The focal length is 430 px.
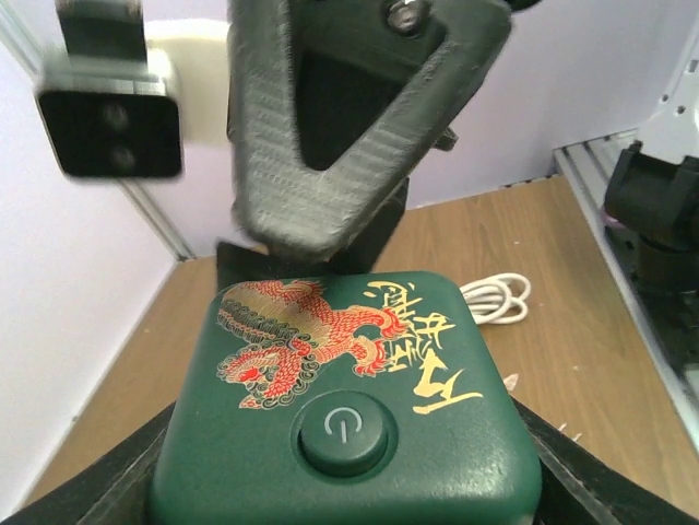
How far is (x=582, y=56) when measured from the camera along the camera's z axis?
574 mm

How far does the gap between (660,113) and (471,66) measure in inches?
12.98

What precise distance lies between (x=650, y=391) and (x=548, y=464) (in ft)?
1.23

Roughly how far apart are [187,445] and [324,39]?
91 mm

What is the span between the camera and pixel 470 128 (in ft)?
2.15

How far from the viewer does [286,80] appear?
0.266 feet

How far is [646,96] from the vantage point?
1.978 feet

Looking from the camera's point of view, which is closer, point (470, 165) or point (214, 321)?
point (214, 321)

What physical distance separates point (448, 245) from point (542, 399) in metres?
0.26

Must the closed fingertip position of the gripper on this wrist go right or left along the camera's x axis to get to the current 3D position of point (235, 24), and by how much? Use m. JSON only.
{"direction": "left", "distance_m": 0.023}

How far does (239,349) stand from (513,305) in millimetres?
436

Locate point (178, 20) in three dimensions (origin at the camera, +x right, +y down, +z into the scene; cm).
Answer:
(-24.1, -35.1, 60.3)

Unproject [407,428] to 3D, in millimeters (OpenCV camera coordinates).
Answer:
(9, 24, 63)

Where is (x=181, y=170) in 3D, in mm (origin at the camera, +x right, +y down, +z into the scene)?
(-64, -38, 165)

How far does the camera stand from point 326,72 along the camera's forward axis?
0.350ft

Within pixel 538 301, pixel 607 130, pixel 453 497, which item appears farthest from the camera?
pixel 607 130

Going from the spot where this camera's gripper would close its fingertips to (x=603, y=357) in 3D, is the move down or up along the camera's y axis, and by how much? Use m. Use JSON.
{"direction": "down", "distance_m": 0.049}

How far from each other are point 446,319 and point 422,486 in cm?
3.3

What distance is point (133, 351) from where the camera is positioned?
0.68m

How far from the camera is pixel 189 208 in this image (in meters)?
0.83

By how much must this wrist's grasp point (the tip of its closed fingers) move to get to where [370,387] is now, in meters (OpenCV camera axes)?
(0.003, -0.015, -0.027)

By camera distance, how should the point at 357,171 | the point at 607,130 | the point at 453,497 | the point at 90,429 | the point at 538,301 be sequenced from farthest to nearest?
the point at 607,130, the point at 90,429, the point at 538,301, the point at 357,171, the point at 453,497

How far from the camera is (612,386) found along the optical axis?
37.2 cm

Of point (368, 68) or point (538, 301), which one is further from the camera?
point (538, 301)

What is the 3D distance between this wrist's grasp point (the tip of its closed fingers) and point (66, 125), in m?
0.13

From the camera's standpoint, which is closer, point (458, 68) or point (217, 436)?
point (217, 436)

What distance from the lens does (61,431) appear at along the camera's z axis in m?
0.61
